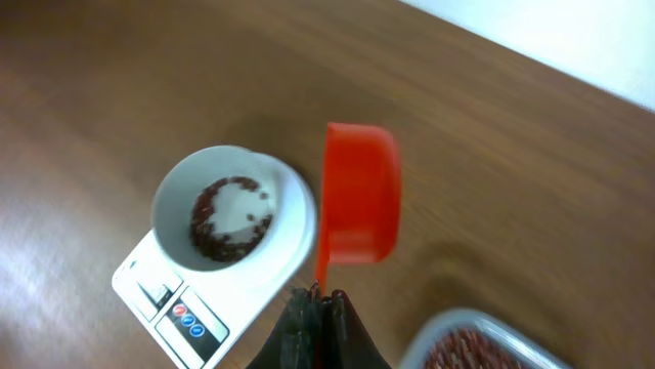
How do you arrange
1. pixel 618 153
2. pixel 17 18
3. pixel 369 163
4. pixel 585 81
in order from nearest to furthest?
pixel 369 163
pixel 618 153
pixel 585 81
pixel 17 18

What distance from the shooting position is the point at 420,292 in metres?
0.334

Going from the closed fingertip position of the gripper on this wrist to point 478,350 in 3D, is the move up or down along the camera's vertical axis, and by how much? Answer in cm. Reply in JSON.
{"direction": "down", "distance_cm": 9.9}

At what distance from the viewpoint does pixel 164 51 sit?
1.625ft

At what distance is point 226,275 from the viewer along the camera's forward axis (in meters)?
0.325

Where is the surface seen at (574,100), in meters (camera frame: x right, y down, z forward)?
(0.294, -0.097, 0.386)

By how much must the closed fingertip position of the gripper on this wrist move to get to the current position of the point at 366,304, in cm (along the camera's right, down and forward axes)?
(4.3, 8.7, 24.1)

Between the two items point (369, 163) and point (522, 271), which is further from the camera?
point (522, 271)

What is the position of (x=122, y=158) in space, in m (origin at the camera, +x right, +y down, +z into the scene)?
(-0.267, -0.034, 0.436)

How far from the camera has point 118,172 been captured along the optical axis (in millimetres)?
429

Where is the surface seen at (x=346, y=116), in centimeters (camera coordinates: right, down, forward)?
(2.7, -8.4, 41.6)

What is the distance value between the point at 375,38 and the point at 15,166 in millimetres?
525

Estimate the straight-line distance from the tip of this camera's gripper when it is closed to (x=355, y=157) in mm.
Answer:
47

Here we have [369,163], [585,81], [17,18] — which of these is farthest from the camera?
[17,18]

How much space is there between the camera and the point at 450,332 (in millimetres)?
270

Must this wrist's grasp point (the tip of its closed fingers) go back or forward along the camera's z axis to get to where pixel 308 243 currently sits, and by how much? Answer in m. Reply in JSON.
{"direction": "forward", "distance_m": 0.248}

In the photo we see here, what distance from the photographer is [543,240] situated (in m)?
0.337

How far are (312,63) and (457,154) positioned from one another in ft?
0.741

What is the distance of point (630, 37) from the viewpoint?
0.329 meters

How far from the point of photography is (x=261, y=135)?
0.422 metres

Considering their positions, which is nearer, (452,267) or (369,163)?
(369,163)

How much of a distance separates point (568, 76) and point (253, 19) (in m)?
0.430

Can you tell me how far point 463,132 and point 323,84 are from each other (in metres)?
0.185

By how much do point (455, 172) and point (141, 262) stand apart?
362mm

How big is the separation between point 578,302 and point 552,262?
0.041 metres

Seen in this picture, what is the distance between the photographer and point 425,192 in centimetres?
37.0

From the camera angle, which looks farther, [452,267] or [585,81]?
[585,81]
